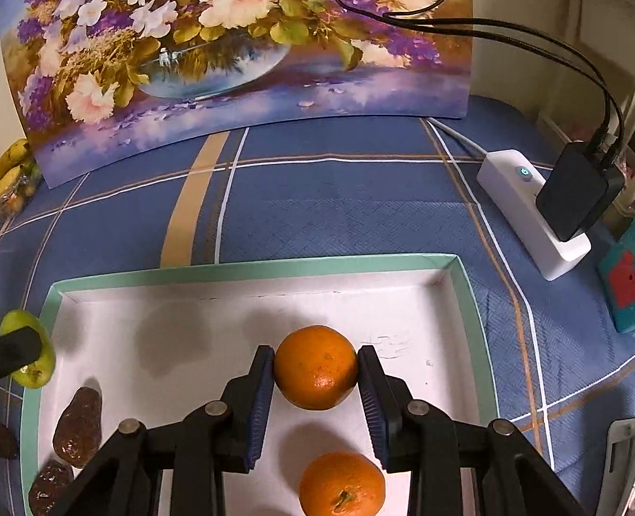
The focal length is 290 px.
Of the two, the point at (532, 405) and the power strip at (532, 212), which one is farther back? The power strip at (532, 212).
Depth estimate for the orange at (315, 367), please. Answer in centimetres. ~10.1 centimetres.
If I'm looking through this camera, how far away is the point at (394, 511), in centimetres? ~10.0 centimetres.
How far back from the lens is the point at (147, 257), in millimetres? ~192 millimetres.
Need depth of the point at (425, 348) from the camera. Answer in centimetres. ~14.9 centimetres.
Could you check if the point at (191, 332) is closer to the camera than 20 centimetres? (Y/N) Y.
